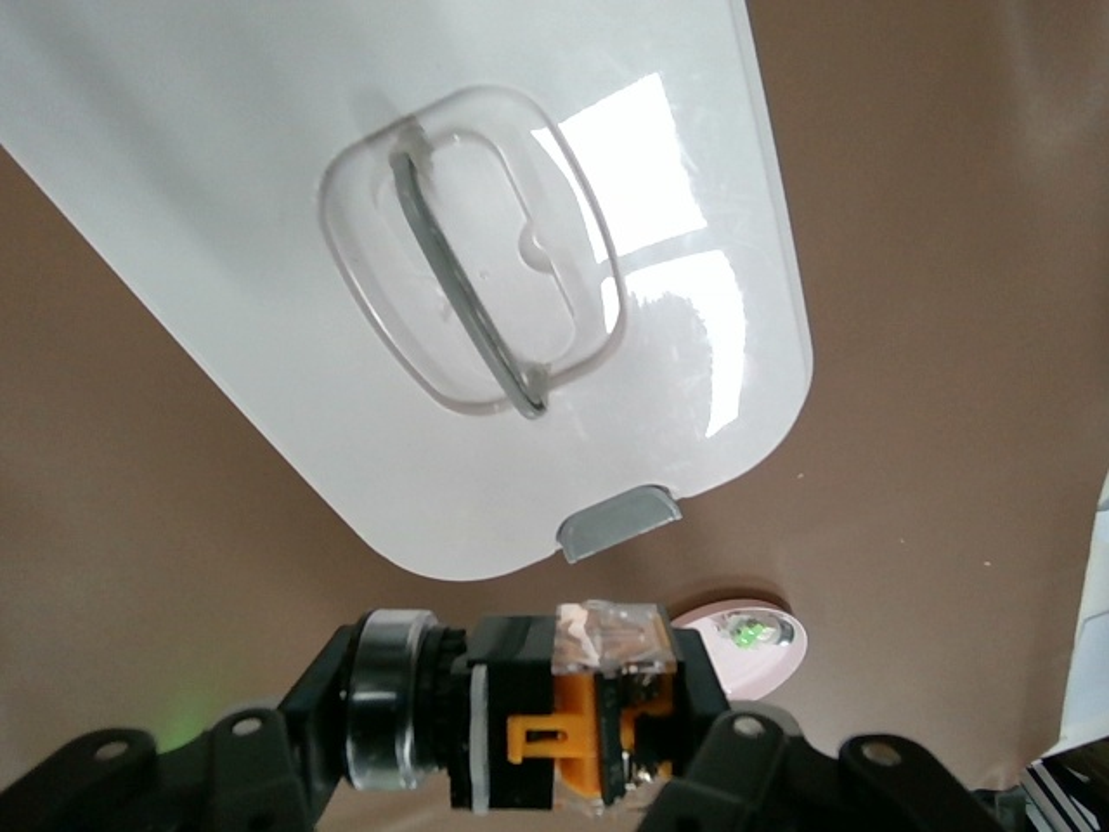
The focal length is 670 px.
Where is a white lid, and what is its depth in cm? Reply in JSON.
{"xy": [260, 172], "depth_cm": 22.5}
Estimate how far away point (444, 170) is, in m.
0.23
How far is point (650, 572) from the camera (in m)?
0.61
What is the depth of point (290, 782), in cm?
9.2
